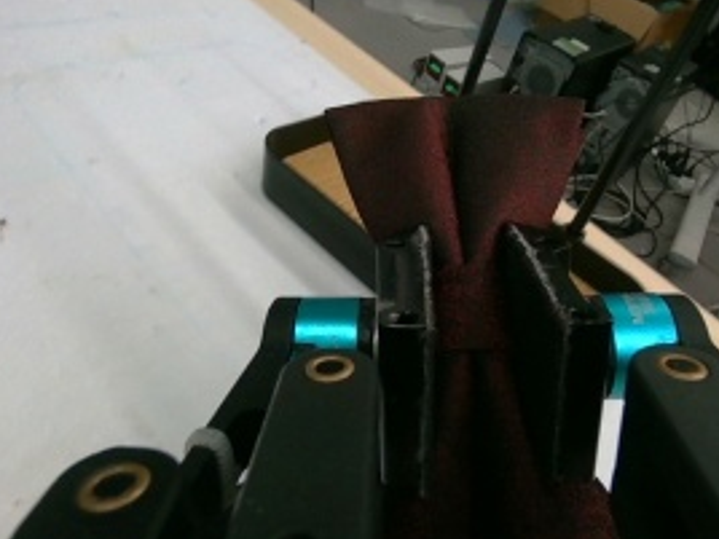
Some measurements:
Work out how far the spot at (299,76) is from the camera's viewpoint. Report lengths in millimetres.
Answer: 416 mm
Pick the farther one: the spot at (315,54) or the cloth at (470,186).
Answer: the spot at (315,54)
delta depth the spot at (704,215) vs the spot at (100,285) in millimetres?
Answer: 1275 mm
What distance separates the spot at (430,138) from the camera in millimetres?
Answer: 111 mm
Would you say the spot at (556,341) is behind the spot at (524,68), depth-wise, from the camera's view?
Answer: no
